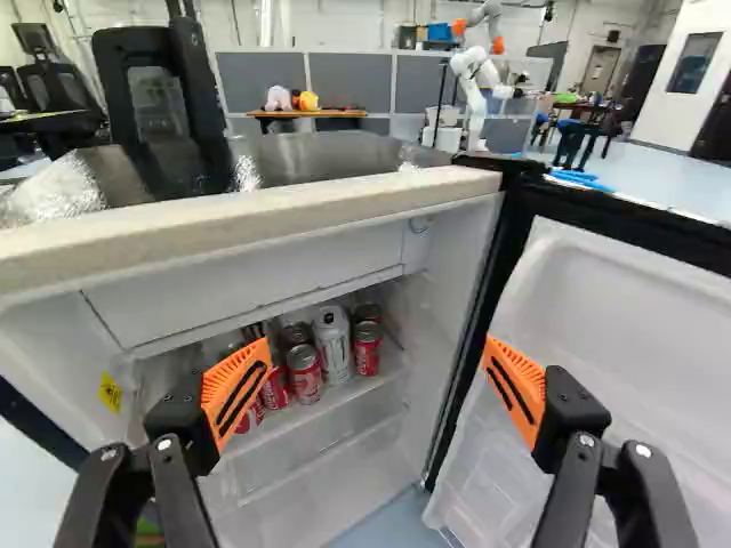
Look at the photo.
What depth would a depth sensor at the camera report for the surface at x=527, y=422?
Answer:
12.8 centimeters
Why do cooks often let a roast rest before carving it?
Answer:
Resting helps the meat hold on to its juices, so it stays moist when sliced.
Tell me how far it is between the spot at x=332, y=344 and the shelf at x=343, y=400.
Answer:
11.6 centimeters
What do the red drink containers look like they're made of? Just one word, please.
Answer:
Metal
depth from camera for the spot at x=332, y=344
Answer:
45.6 centimeters
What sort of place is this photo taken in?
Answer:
It looks like a large, bright lab or workshop with robot arms, tables and grey partitions.
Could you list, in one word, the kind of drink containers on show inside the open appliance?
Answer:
Cans
